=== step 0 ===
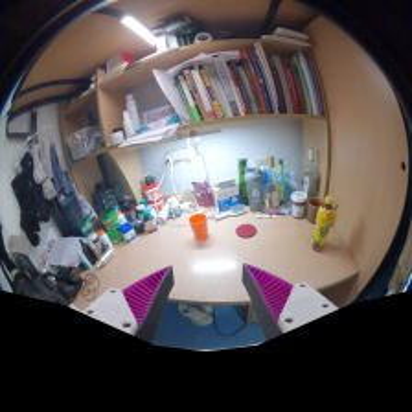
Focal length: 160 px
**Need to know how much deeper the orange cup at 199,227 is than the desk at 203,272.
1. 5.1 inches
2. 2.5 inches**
1

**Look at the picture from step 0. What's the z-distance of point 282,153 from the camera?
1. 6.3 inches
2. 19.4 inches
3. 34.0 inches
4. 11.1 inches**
3

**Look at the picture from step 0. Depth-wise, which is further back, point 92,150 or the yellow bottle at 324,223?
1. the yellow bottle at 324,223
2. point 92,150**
2

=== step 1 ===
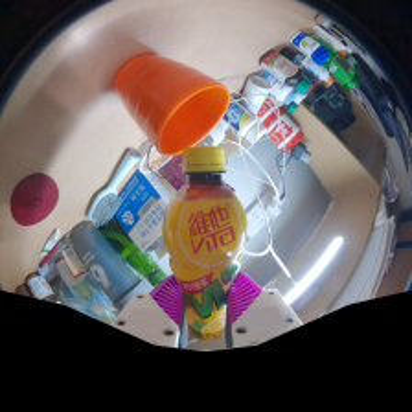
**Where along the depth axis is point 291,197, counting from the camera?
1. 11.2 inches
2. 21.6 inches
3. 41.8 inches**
2

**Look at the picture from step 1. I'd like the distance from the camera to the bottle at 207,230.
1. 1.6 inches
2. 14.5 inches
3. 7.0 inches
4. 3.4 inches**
4

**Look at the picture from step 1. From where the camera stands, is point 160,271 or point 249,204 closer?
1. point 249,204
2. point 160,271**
2

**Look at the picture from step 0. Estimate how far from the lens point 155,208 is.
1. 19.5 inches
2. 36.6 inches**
2

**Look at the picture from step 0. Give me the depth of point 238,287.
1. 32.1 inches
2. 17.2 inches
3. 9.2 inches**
2

